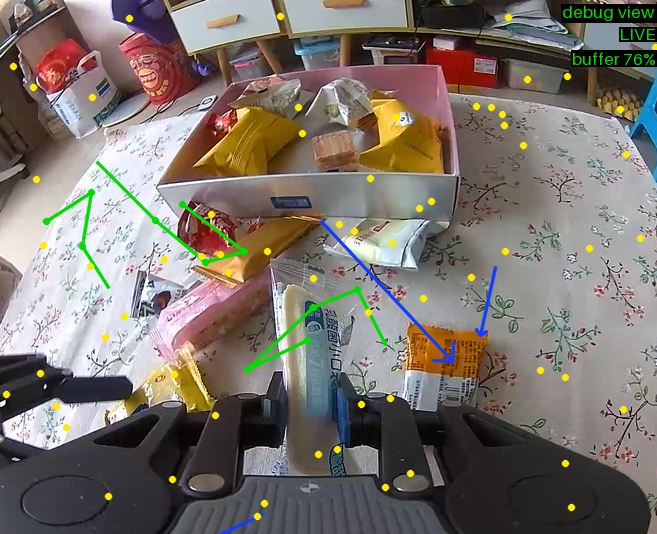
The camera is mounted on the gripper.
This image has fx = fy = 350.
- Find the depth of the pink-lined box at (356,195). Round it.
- From where the picture was taken, the pink-lined box at (356,195) is about 25 cm away.
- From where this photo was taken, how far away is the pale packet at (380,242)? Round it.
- Looking through the camera, the pale packet at (380,242) is about 22 cm away.
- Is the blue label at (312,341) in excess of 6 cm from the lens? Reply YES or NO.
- YES
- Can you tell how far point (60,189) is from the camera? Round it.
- Measured from the camera, point (60,189) is 113 cm away.
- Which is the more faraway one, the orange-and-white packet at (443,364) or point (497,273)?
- Between the orange-and-white packet at (443,364) and point (497,273), the object deeper in the scene is point (497,273).
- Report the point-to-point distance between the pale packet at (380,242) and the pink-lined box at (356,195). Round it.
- Between the pale packet at (380,242) and the pink-lined box at (356,195), the distance is 5 cm.
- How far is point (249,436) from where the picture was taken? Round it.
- Relative to the camera, point (249,436) sits at a depth of 8 cm.
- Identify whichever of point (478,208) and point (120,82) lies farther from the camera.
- Between point (478,208) and point (120,82), the more distant from the lens is point (120,82).
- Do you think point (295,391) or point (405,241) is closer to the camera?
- Between point (295,391) and point (405,241), the one more in the foreground is point (295,391).
